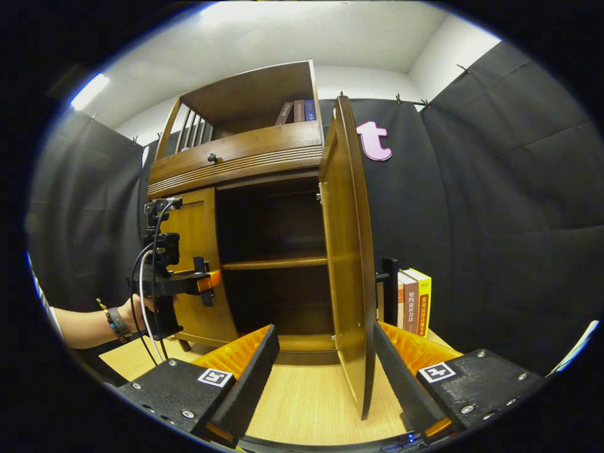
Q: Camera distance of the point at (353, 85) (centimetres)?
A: 104.6
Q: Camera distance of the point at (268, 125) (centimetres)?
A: 85.4
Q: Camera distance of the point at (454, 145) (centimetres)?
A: 80.3
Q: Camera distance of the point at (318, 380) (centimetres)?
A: 39.5
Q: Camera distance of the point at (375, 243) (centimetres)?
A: 92.1
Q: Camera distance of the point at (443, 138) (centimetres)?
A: 86.0
